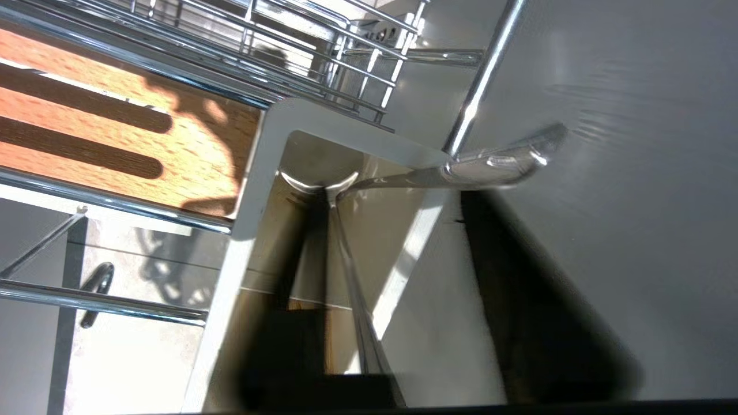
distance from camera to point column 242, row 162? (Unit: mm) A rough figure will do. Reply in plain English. It's 182 mm away.
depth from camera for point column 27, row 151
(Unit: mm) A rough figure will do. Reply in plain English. Its depth is about 163 mm.
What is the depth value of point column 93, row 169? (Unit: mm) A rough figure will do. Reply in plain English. That's 170 mm.
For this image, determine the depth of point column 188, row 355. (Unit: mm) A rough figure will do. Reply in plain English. Somewhere near 843 mm.
